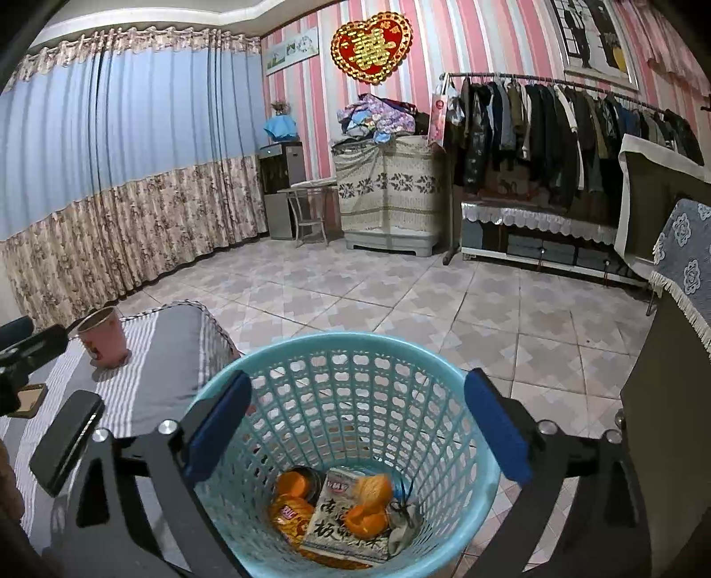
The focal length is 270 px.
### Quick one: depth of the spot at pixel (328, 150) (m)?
2.438 metres

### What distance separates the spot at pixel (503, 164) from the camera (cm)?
153.2 centimetres

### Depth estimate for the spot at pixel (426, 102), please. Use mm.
1792 millimetres

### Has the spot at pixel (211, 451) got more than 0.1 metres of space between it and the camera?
nope

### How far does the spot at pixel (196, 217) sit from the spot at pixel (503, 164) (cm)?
267.2 centimetres

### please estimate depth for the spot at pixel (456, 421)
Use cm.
21.2 centimetres

